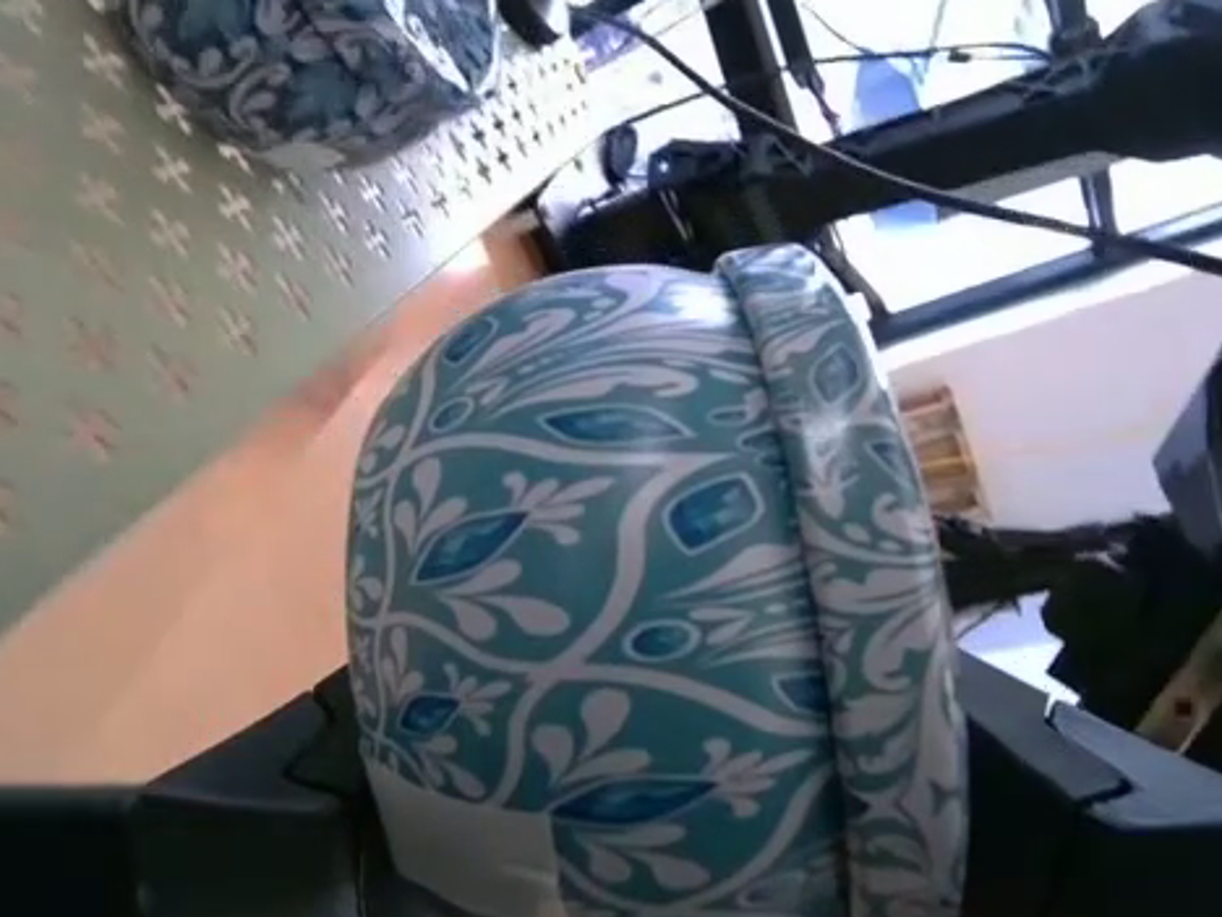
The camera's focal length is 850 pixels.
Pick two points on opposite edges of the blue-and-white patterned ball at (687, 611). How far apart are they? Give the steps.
Actual size ≈ 4.3 cm
Endpoints: (348, 650), (943, 582)
Size in the image = √((943 - 348)² + (650 - 582)²) = 599 px
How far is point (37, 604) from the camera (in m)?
0.090
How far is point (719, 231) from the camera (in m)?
0.543
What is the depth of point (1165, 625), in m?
0.201
